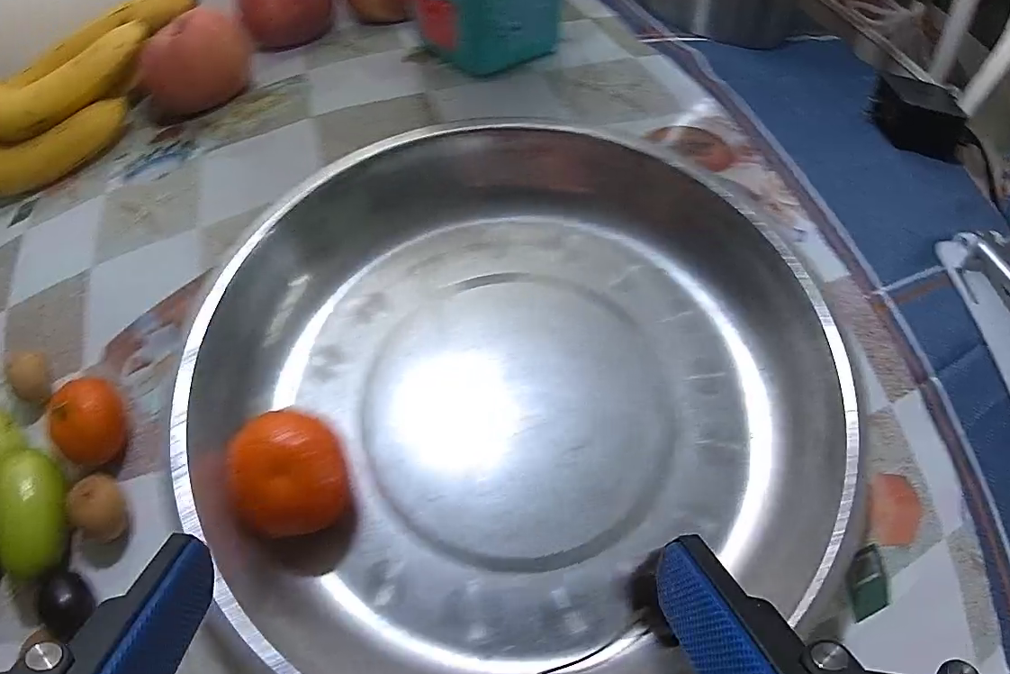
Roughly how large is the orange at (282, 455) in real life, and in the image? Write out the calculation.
Physical size: about 4.0 cm
Edges: (275, 411), (295, 538)
Size in the image = sqrt((295 - 275)^2 + (538 - 411)^2) = 129 px
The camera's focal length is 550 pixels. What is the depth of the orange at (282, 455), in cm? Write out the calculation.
Distance from the camera = focal length * physical size / size in the image = 550 * 4.0 / 129 = 17.1 cm
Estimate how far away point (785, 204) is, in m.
0.221
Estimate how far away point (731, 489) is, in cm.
16.7
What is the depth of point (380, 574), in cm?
17.1
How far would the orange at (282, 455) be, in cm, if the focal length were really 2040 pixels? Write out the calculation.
Distance from the camera = focal length * physical size / size in the image = 2040 * 4.0 / 129 = 63.3 cm
